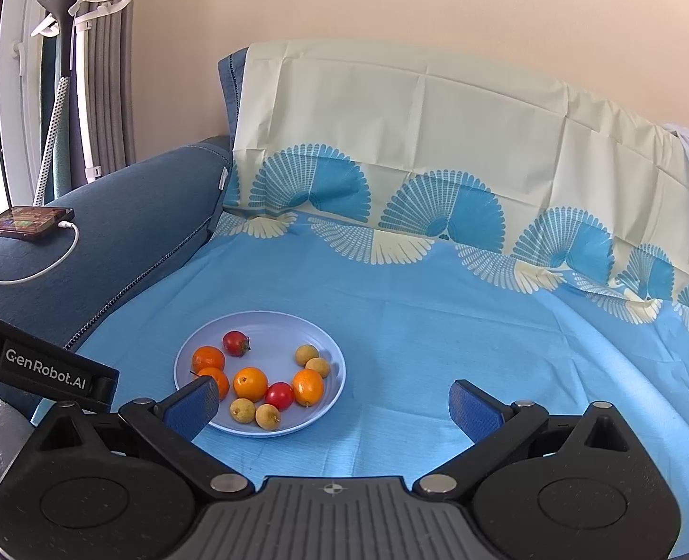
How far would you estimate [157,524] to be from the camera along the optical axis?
0.040 m

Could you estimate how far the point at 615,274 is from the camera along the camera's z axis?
65.4 cm

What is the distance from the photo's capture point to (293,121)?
0.689 m

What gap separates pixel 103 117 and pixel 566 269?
1284mm

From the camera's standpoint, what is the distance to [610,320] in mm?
563

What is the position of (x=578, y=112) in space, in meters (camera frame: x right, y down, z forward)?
(0.514, -0.375, 0.590)

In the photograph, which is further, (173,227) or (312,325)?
(173,227)

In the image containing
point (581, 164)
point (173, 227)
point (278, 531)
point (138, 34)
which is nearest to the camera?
point (278, 531)

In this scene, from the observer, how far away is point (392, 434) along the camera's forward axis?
0.346 metres

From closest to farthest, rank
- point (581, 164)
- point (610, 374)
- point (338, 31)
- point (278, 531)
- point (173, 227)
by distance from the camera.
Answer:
point (278, 531) < point (610, 374) < point (173, 227) < point (581, 164) < point (338, 31)

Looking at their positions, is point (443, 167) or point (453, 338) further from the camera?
point (443, 167)

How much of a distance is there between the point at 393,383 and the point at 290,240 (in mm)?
382

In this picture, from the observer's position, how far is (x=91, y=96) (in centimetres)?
66.4

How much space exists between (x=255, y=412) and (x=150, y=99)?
3.390 ft

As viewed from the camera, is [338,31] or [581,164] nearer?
[581,164]

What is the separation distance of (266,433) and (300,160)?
0.563m

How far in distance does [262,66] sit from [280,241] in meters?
0.406

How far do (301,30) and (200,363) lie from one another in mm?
801

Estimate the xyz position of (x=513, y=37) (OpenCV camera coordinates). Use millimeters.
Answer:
(394, -567, 609)

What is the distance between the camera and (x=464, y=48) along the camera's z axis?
2.151ft

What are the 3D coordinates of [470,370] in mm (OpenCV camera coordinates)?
(168, 118, 440)

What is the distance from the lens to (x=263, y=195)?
73.6cm

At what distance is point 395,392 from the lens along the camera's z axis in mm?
400
